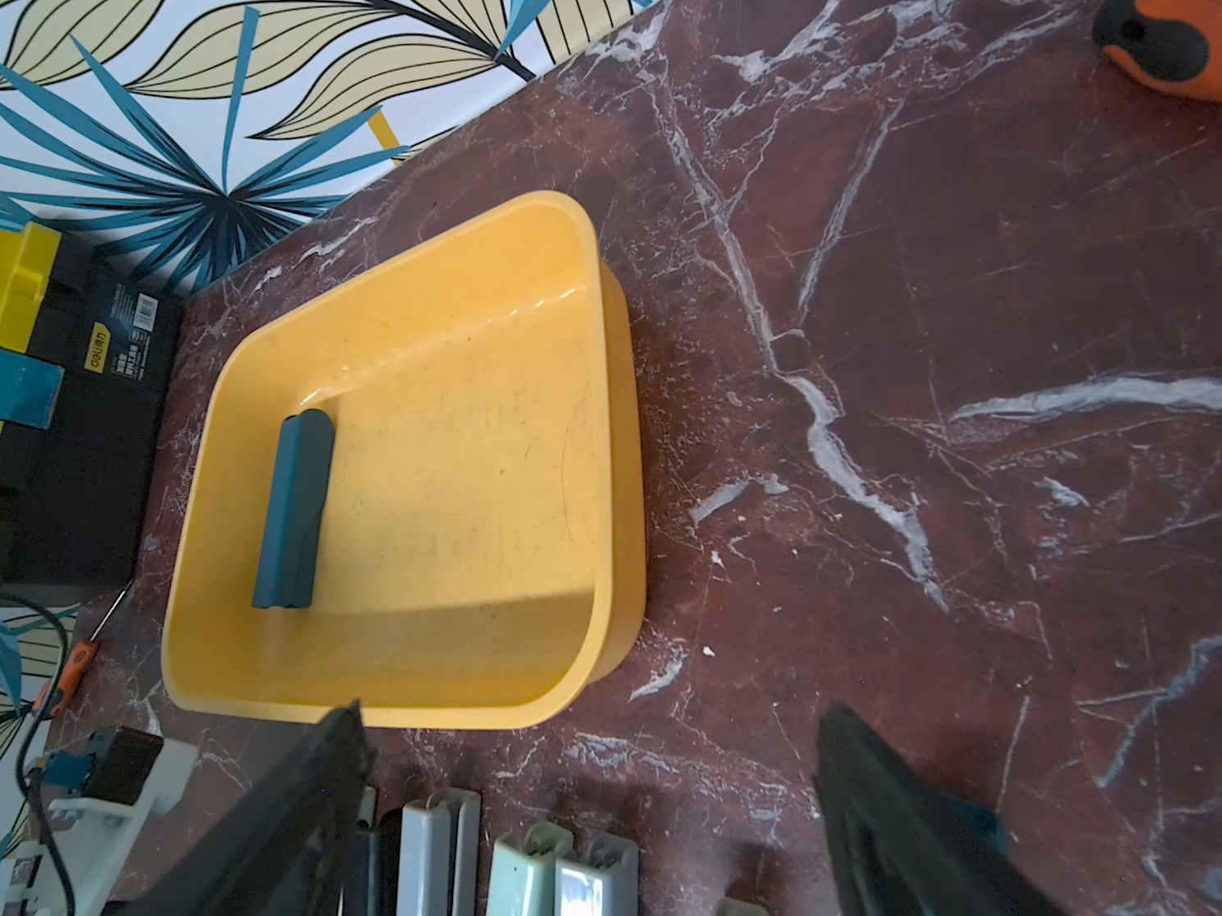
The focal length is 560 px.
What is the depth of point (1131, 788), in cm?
18.3
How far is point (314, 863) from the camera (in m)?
0.08
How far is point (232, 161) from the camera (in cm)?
55.6
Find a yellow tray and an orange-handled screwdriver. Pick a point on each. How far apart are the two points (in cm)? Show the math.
Yellow tray: at (463, 356), depth ≈ 40.0 cm
Orange-handled screwdriver: at (85, 650), depth ≈ 57.2 cm
Gap in the image plane ≈ 50.5 cm
Depth gap = 57.2 - 40.0 = 17.2 cm
Total distance = sqrt(gap in the image plane^2 + depth gap^2) = sqrt(50.5^2 + 17.2^2) = 53.3 cm
